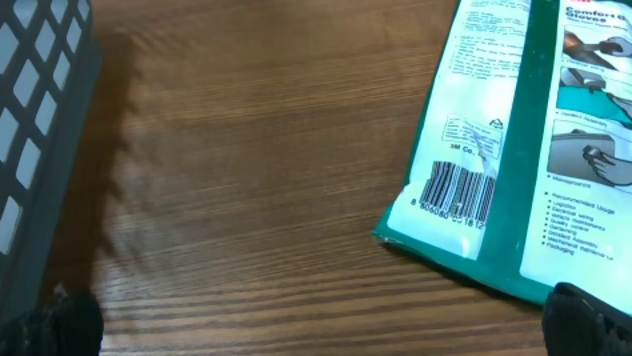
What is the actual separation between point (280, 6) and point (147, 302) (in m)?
0.265

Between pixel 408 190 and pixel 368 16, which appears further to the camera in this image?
pixel 368 16

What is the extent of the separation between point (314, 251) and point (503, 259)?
98mm

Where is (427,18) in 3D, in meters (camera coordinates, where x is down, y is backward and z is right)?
(-0.131, -0.345, 0.091)

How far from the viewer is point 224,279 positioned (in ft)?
0.782

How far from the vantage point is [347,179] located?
0.266 meters

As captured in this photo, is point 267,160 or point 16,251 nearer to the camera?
point 16,251

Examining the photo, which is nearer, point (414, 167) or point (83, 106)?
point (414, 167)

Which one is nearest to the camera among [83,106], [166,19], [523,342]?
[523,342]

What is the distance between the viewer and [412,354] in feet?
0.679

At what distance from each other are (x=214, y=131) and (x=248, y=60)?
0.073 metres

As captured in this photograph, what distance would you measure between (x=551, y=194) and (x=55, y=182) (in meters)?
0.285

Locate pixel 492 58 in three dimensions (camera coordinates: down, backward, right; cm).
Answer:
(-8.2, -28.7, 12.0)

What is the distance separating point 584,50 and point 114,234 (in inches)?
12.78

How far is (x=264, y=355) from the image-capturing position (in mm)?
214

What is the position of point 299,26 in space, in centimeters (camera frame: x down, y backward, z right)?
(-12.7, -35.7, -1.4)

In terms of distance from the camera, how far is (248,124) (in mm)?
300

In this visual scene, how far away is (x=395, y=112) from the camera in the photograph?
29.2 cm

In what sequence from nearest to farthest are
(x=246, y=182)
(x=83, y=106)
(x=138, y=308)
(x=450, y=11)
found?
(x=138, y=308) < (x=246, y=182) < (x=83, y=106) < (x=450, y=11)

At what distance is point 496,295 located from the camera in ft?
0.713

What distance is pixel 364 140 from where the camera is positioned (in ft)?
0.921

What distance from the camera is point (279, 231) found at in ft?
0.823

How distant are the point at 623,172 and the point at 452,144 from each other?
91 mm
